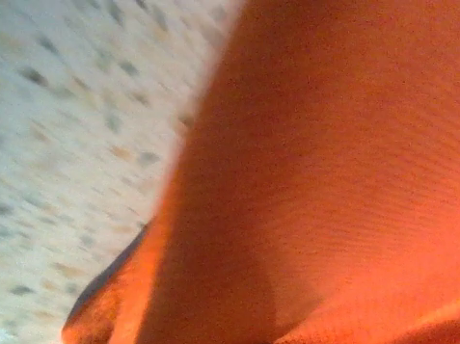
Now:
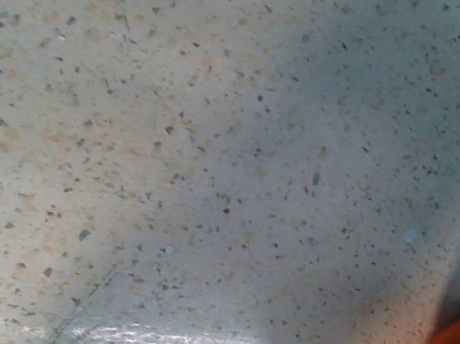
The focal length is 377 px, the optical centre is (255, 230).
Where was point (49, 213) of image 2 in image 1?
out of view
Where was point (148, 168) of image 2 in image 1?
out of view
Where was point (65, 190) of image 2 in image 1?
out of view
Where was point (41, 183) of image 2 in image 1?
out of view
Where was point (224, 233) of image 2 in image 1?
out of view
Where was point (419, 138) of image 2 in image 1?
out of view
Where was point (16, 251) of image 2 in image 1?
out of view
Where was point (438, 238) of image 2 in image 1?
out of view
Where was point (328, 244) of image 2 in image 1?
out of view
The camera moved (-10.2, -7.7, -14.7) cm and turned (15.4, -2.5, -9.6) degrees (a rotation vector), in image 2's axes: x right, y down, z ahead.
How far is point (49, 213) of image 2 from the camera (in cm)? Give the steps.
Same point in image 1: out of view, so can't triangulate
Depth ≈ 13.0 cm
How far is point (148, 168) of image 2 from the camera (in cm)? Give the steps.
Same point in image 1: out of view, so can't triangulate
Depth ≈ 13.7 cm
